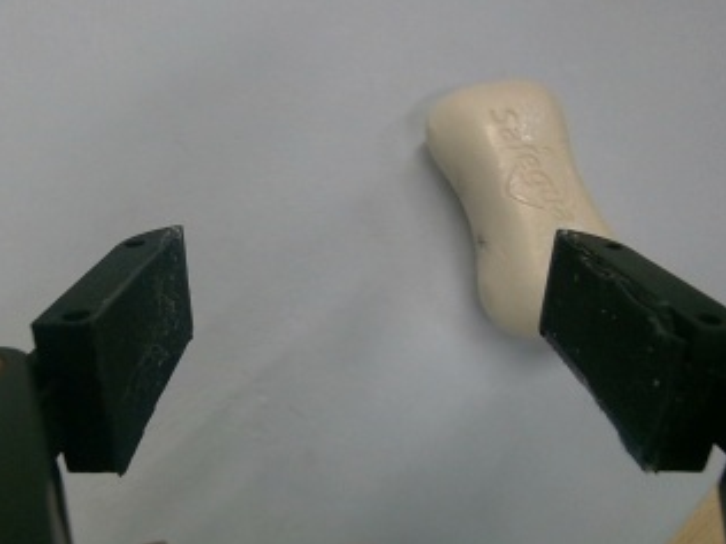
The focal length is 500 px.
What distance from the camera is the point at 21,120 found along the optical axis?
0.599 ft

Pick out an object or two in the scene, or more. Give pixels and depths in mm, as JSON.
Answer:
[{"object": "soap", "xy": [513, 191], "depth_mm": 166}]

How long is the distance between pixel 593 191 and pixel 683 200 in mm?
38

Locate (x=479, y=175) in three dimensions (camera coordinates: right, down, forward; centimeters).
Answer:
(3.9, -3.3, 17.1)

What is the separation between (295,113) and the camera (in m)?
0.199

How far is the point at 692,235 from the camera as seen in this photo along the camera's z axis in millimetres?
206

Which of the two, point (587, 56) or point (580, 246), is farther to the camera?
point (587, 56)

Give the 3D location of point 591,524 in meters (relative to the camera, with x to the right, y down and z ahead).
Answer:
(0.074, 0.083, 0.166)

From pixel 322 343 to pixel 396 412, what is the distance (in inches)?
1.34

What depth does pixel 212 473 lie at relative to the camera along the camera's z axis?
0.509ft

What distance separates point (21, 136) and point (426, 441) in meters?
0.186

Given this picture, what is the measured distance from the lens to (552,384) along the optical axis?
17.9cm

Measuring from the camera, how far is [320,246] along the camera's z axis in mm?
183

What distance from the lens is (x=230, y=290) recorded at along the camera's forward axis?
17.4cm

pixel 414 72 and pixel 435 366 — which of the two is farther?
pixel 414 72

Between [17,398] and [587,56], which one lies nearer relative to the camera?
[17,398]

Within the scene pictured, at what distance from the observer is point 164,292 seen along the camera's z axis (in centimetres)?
8.9

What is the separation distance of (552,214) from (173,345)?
124 mm
